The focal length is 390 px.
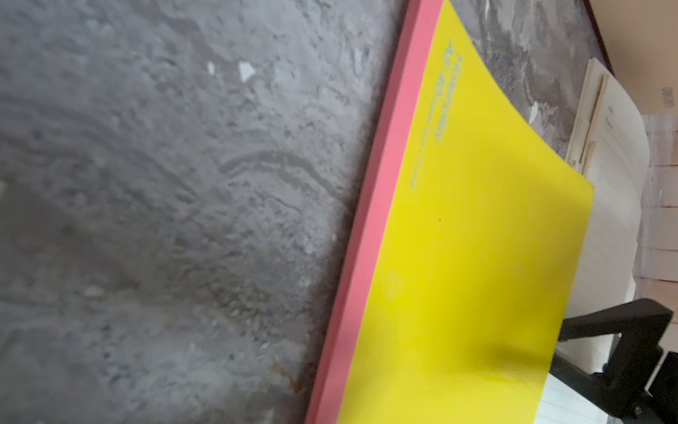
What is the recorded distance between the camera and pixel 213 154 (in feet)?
0.261

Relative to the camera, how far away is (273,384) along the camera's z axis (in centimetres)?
9.0

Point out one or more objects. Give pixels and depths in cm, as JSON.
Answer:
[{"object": "pink strip", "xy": [384, 198], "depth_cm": 10.7}]

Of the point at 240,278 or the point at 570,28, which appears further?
the point at 570,28

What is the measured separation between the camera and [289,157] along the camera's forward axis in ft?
0.300

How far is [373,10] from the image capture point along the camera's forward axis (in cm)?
10.8

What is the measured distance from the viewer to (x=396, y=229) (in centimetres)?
11.1

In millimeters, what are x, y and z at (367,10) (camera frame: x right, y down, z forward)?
(8, -48, 107)

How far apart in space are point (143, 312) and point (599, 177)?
261mm

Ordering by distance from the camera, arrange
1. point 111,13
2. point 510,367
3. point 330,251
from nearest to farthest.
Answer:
point 111,13 < point 330,251 < point 510,367

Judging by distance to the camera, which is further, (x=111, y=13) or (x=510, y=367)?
(x=510, y=367)

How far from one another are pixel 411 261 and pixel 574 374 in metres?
0.151

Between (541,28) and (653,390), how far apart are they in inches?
7.30

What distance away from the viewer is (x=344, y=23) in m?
0.101

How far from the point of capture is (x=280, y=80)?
0.293 feet

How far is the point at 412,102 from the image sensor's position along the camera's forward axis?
0.371ft

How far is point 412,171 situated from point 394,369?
5.6 centimetres

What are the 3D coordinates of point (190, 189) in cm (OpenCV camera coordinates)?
(-2.8, -0.3, 7.7)
